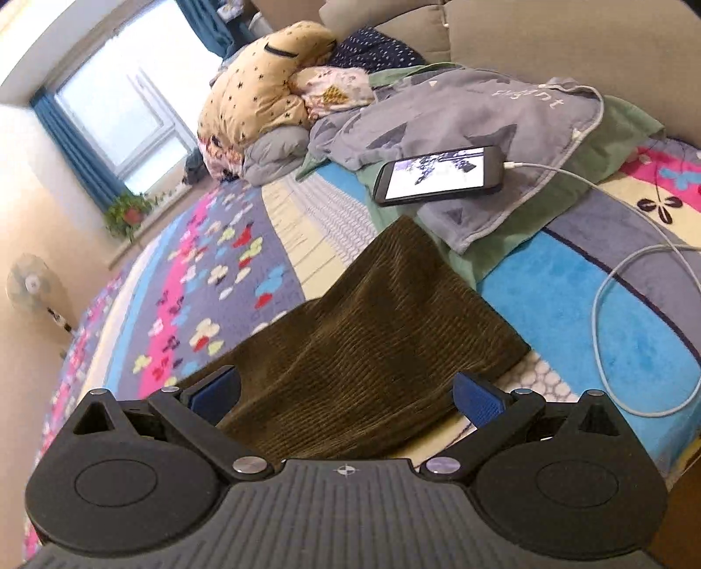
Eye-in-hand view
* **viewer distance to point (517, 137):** 0.340 m
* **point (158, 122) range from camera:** 2.195 m
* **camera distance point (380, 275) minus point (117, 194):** -1.790 m
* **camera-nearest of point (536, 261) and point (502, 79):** Point (536, 261)
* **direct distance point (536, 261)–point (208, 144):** 1.370 m
